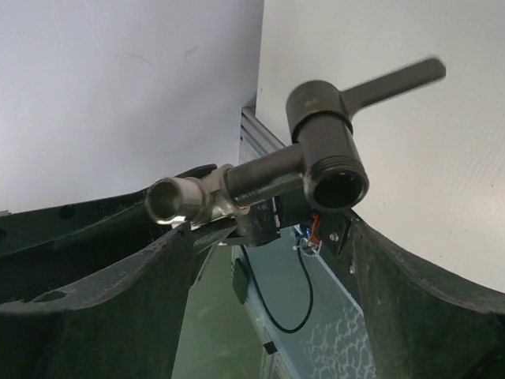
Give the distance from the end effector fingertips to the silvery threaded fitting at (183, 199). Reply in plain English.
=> Distance from the fingertips to the silvery threaded fitting at (183, 199): 4.1 cm.
